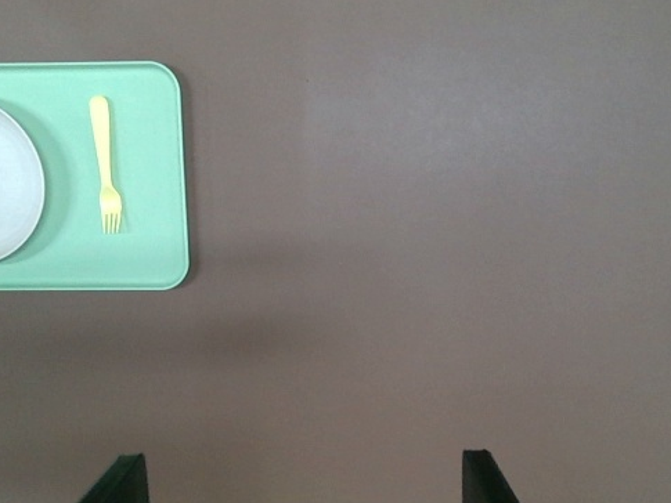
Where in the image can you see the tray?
x=151, y=256
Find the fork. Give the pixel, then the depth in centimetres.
x=104, y=163, 63.2 centimetres
